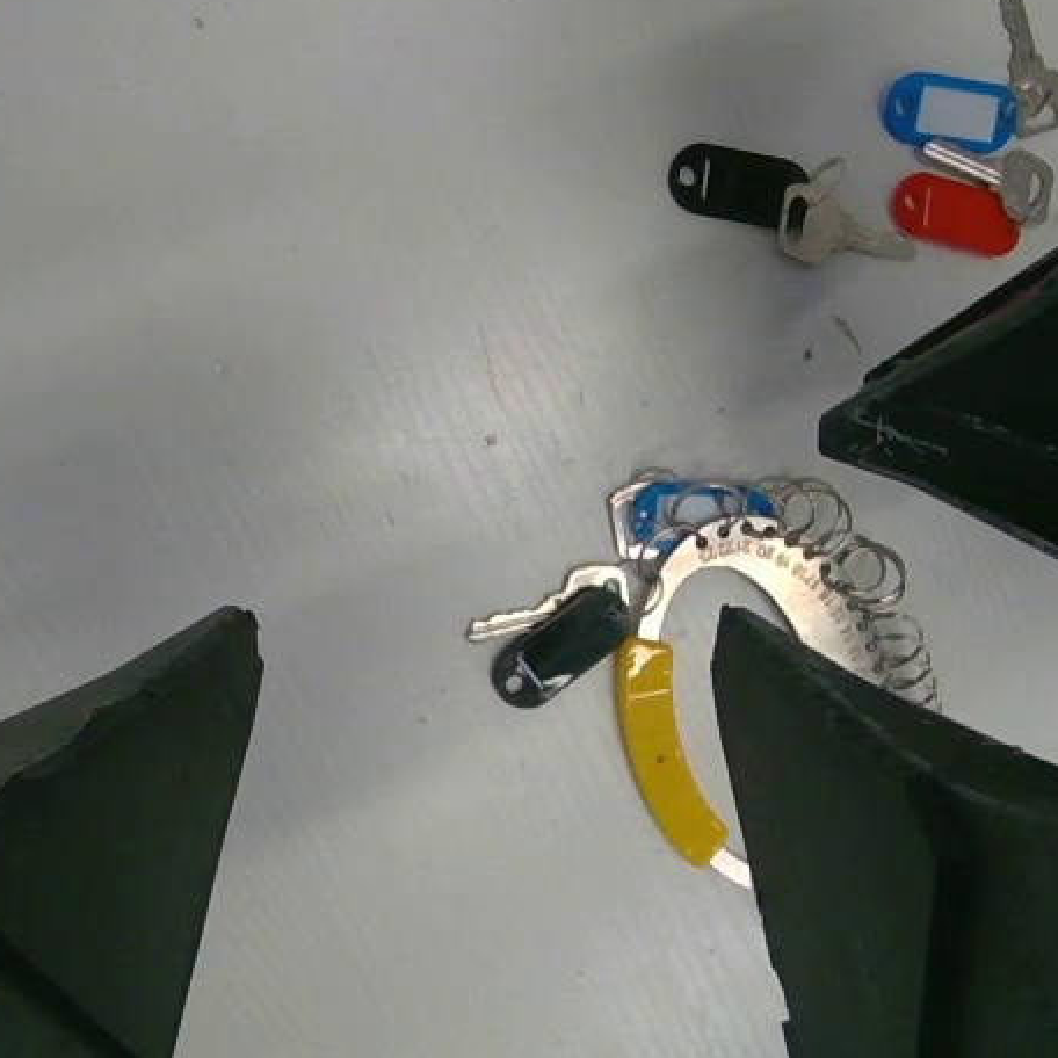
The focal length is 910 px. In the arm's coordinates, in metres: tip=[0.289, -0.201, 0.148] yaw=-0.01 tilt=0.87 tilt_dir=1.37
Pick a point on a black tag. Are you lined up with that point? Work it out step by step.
Black tag: pixel (727, 184)
Where the gripper would land, going straight down: (399, 561)
Gap right in the image ≈ 0.103 m
Gap up in the image ≈ 0.119 m
Image right, in the arm's axes = (cos(yaw), sin(yaw)) = (cos(-0.01), sin(-0.01)) = (1.000, -0.010)
Image up, in the arm's axes = (-sin(yaw), cos(yaw)) = (0.010, 1.000)
Move = gap right × image right + gap up × image up = 0.103 × (1.000, -0.010) + 0.119 × (0.010, 1.000) = (0.104, 0.118) m
New position = tip + move = (0.289, -0.201) + (0.104, 0.118) = (0.393, -0.083) m
Length of the move = √(0.104² + 0.118²) = 0.157 m
Lined up (within 0.02 m)? 0.157 ≥ 0.02, so no
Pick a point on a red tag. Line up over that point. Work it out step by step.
Red tag: pixel (943, 212)
Where the gripper would land, going straight down: (399, 561)
Gap right in the image ≈ 0.182 m
Gap up in the image ≈ 0.116 m
Image right, in the arm's axes = (cos(yaw), sin(yaw)) = (cos(-0.01), sin(-0.01)) = (1.000, -0.010)
Image up, in the arm's axes = (-sin(yaw), cos(yaw)) = (0.010, 1.000)
Move = gap right × image right + gap up × image up = 0.182 × (1.000, -0.010) + 0.116 × (0.010, 1.000) = (0.183, 0.114) m
New position = tip + move = (0.289, -0.201) + (0.183, 0.114) = (0.472, -0.087) m
Length of the move = √(0.183² + 0.114²) = 0.216 m
Already lined up (within 0.02 m)? 0.216 ≥ 0.02, so no
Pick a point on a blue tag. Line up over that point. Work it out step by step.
Blue tag: pixel (908, 96)
Where the gripper would land, going straight down: (399, 561)
Gap right in the image ≈ 0.166 m
Gap up in the image ≈ 0.153 m
Image right, in the arm's axes = (cos(yaw), sin(yaw)) = (cos(-0.01), sin(-0.01)) = (1.000, -0.010)
Image up, in the arm's axes = (-sin(yaw), cos(yaw)) = (0.010, 1.000)
Move = gap right × image right + gap up × image up = 0.166 × (1.000, -0.010) + 0.153 × (0.010, 1.000) = (0.168, 0.151) m
New position = tip + move = (0.289, -0.201) + (0.168, 0.151) = (0.457, -0.050) m
Length of the move = √(0.168² + 0.151²) = 0.226 m
Already lined up (within 0.02 m)? 0.226 ≥ 0.02, so no
